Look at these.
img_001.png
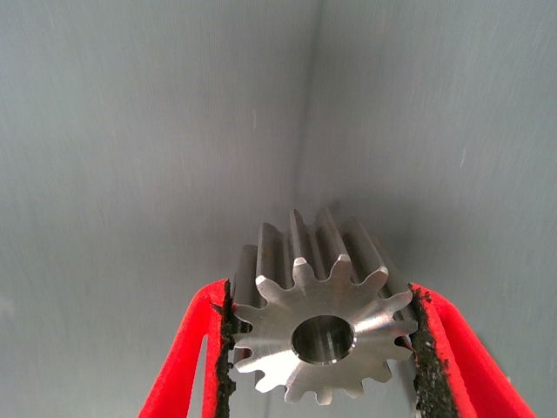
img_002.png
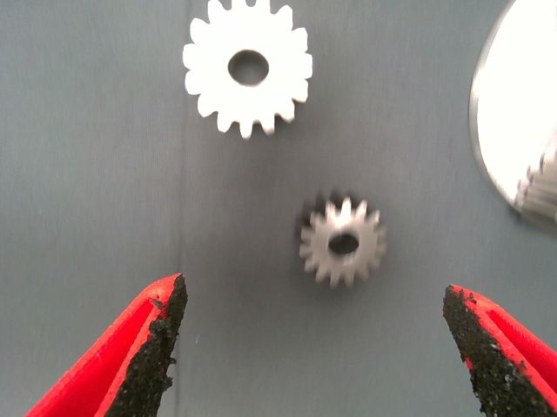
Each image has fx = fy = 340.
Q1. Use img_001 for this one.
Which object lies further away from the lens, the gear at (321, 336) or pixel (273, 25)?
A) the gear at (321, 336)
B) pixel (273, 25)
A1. B

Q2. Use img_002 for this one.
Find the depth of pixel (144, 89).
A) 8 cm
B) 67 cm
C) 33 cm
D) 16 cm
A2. D

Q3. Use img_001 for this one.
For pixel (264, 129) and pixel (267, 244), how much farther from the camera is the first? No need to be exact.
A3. 3 cm

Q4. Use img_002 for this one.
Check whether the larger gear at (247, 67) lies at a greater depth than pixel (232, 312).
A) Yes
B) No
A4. B

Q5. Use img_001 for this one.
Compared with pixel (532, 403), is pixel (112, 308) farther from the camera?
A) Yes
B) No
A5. B

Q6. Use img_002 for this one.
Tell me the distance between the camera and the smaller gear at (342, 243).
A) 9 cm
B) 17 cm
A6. B

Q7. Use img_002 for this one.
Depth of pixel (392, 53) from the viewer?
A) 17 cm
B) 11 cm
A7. A

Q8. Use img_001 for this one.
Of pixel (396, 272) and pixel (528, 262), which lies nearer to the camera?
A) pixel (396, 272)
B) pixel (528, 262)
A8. A

